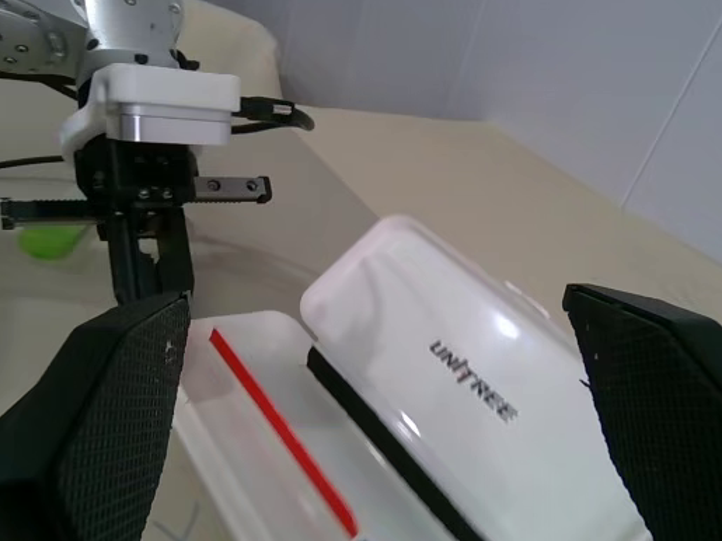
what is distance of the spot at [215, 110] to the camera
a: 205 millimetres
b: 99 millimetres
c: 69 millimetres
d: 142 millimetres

a

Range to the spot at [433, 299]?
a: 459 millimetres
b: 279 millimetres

b

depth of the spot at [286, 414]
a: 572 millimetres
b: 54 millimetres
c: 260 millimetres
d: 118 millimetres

c

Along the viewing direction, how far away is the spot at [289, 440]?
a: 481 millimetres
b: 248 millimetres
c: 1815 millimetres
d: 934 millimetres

b

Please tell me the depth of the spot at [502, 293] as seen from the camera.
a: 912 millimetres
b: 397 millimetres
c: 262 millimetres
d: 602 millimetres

c

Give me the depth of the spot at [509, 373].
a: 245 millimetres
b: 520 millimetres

a

